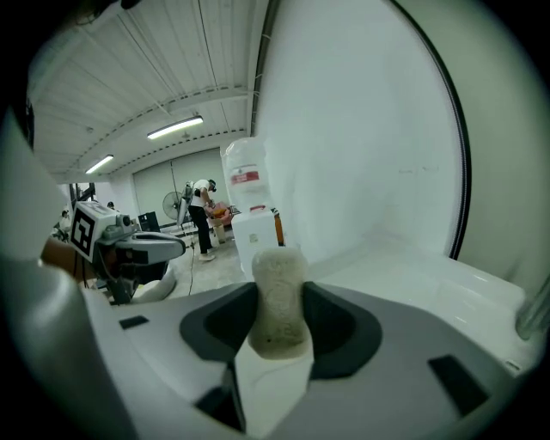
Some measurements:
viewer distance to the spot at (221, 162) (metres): 3.66
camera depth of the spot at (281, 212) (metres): 1.81
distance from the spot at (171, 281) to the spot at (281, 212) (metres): 1.81
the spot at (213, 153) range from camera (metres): 3.55
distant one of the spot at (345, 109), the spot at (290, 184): spot at (290, 184)
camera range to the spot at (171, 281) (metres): 1.37
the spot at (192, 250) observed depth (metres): 2.57
